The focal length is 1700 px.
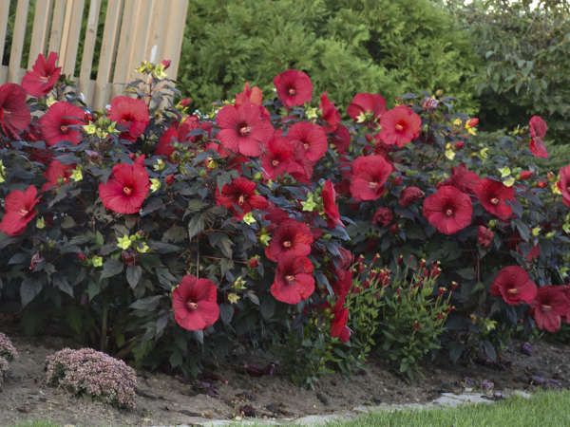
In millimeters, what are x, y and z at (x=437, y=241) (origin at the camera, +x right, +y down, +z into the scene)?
(702, 129, 7819)

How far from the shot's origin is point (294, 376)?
665cm

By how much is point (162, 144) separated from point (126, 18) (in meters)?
3.55

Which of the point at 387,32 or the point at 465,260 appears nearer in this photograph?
the point at 465,260

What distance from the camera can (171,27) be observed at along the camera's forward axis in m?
10.1

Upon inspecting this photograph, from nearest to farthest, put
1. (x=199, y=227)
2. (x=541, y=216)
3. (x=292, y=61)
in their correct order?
(x=199, y=227)
(x=541, y=216)
(x=292, y=61)

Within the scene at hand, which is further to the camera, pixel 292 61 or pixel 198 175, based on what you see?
pixel 292 61

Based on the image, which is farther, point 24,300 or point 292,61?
point 292,61

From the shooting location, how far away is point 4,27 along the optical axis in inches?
353

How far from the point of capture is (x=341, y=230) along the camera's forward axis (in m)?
6.27

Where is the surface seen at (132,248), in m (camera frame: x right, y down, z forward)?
(-0.52, 0.12, 5.80)

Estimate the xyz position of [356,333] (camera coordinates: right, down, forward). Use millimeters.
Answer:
(316, 530, 7496)

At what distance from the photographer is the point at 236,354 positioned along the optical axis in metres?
7.14

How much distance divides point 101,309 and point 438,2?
8.37m

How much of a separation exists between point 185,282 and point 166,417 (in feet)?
1.58

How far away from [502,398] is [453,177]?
106 cm

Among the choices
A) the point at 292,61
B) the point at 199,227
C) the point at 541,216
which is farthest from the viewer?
the point at 292,61

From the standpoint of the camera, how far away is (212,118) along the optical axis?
282 inches

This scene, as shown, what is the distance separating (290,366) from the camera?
671 centimetres

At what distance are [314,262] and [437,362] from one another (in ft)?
6.90

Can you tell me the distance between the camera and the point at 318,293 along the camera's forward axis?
6427mm

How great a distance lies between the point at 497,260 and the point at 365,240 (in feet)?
2.04

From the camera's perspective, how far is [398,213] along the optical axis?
7640mm
